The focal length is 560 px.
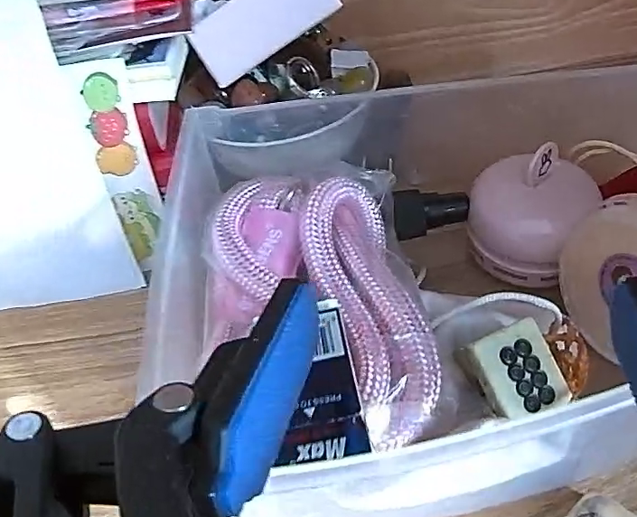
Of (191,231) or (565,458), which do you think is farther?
(191,231)

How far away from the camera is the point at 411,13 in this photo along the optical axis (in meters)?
0.325

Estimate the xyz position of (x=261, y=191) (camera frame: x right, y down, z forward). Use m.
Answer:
(-0.021, -0.024, 0.205)

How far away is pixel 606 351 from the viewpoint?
0.652ft

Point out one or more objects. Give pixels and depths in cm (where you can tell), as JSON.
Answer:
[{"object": "pink rope", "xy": [366, 285]}, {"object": "clear plastic bin", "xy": [429, 95]}, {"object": "white box", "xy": [268, 14], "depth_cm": 24.3}, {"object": "mahjong tile", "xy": [517, 366], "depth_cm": 15.8}]

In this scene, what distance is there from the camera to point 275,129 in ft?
0.789

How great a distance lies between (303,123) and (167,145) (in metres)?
0.066

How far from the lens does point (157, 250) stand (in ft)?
0.573

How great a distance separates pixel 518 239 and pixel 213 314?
122 mm

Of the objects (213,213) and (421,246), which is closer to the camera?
(213,213)

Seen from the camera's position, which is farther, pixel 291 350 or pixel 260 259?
pixel 260 259

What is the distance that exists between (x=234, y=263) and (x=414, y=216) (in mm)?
88

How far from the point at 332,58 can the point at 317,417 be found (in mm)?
203

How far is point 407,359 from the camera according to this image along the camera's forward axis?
15.7 cm

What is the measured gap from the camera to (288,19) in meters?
0.246

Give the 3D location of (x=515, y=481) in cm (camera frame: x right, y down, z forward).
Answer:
(5.6, 7.2, 15.7)

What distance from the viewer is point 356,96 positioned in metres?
0.228

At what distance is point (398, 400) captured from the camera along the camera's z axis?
5.88 inches
